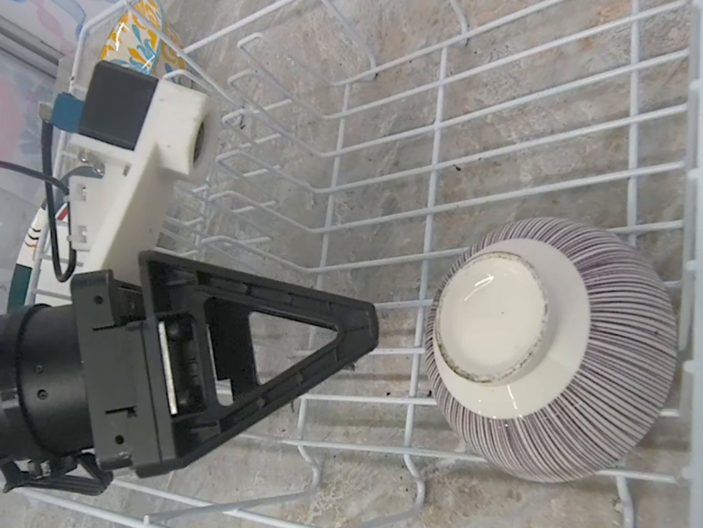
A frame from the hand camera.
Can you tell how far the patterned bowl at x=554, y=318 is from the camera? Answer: about 0.225 m
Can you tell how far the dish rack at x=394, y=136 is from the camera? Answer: about 0.398 m
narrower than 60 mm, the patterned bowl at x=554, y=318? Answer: no
